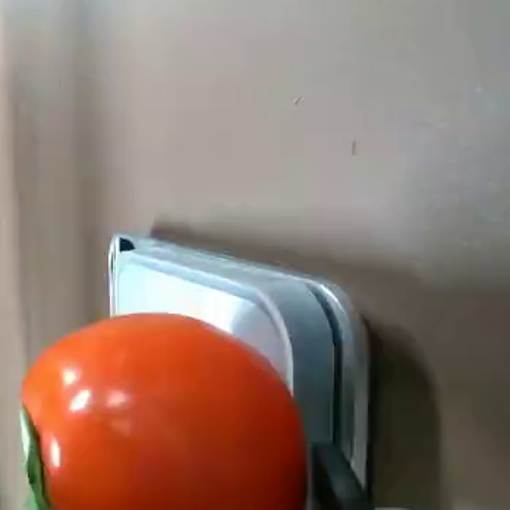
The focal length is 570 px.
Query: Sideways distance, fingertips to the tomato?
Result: Just about 0.5 centimeters right.
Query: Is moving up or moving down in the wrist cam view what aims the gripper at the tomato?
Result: That's a move up.
